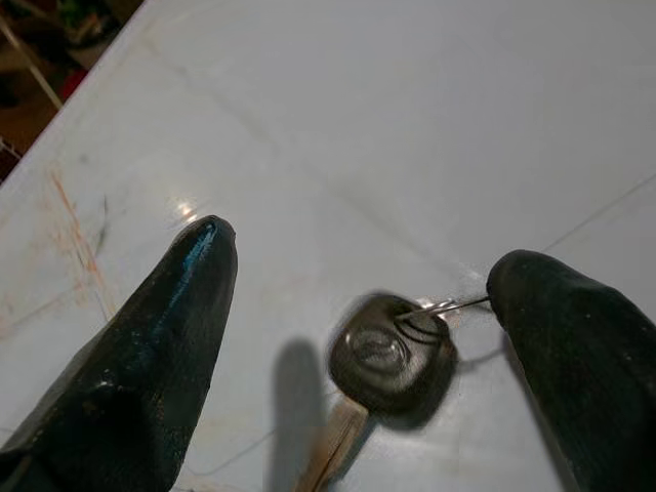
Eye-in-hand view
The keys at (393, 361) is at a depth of 11.9 cm.
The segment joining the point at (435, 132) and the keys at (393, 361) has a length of 10.4 cm.
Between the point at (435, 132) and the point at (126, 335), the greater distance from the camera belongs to the point at (435, 132).
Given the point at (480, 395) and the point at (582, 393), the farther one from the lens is the point at (480, 395).
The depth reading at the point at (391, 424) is 11.5 cm.
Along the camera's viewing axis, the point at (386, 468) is 11.0 cm out.
